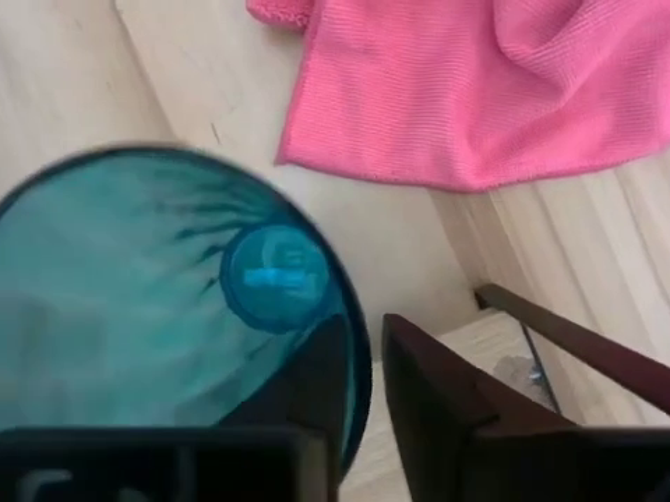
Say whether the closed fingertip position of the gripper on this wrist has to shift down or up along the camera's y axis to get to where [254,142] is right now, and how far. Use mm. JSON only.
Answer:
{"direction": "up", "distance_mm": 78}

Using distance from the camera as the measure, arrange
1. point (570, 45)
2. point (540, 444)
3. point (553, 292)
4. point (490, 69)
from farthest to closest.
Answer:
point (553, 292) > point (490, 69) > point (570, 45) > point (540, 444)

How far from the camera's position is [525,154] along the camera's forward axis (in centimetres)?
22.5

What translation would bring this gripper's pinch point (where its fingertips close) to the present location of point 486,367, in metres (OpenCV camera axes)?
(0.059, 0.032, 0.092)

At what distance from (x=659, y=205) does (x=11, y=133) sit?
354 millimetres

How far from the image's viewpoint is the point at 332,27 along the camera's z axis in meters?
0.22

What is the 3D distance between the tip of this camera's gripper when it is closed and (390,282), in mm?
138

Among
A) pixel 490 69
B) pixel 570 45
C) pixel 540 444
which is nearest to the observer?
pixel 540 444

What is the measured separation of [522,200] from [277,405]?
0.21 m

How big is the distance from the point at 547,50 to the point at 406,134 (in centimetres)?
7.1

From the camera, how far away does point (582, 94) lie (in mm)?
213

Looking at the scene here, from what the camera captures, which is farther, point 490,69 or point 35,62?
point 35,62

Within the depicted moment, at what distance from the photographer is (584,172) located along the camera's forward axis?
235 mm

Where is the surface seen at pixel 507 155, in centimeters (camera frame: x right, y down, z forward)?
(8.6, -4.8, 22.7)

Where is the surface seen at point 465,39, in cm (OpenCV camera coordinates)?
(6.3, -10.3, 22.1)

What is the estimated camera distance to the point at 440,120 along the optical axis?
224 mm

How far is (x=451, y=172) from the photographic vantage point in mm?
228

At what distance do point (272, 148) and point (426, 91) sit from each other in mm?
84

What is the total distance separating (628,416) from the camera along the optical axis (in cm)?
24.4

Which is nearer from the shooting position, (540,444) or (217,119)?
(540,444)

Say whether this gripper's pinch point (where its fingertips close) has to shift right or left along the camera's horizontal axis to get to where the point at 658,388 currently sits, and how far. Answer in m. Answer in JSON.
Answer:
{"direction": "right", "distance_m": 0.061}

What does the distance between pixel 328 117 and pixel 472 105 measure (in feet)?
0.23

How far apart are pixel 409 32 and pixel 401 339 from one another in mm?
186

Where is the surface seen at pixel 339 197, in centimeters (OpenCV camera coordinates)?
(0.2, -2.9, 24.3)

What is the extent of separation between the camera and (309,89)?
234 mm

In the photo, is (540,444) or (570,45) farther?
(570,45)

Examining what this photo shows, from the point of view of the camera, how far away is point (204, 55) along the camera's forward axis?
0.794 feet
